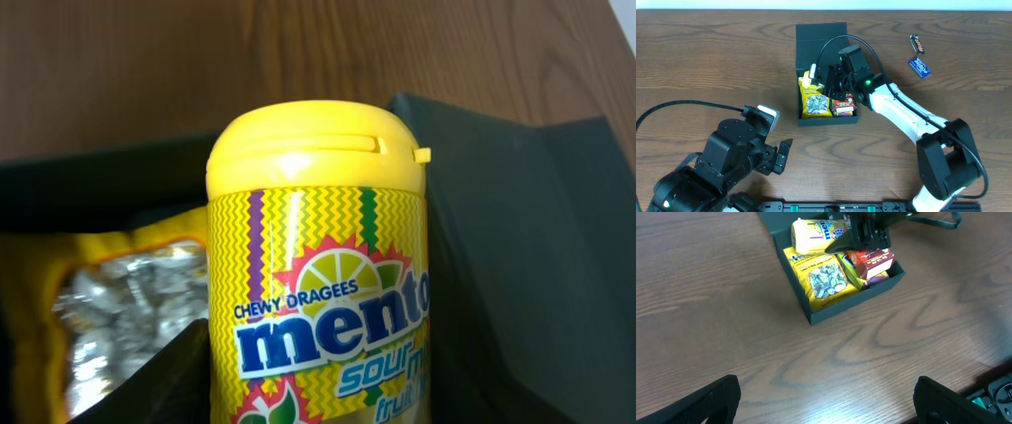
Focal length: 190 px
- What is the depth value of the bottle near column 812, row 233? Roughly is fine.
- The distance between the camera and the bottle near column 812, row 233 comes out to 0.36 meters.
- distance camera pixel column 799, row 352
Roughly is fine.
- Seen from the camera, pixel column 799, row 352 lies at a depth of 0.39 meters.
- Could you estimate how far pixel column 808, row 288 is from the camera? Roughly is fine.
- Along the camera's viewing axis, pixel column 808, row 288 is 0.39 meters out.
- Pixel column 906, row 315 is how far from the camera? Roughly is fine.
- The depth of pixel column 906, row 315 is 0.42 meters.
- Seen from the camera, which is farther off, pixel column 947, row 299 or pixel column 813, row 372?
- In terms of distance to the camera, between pixel column 947, row 299 and pixel column 813, row 372 the larger belongs to pixel column 947, row 299.
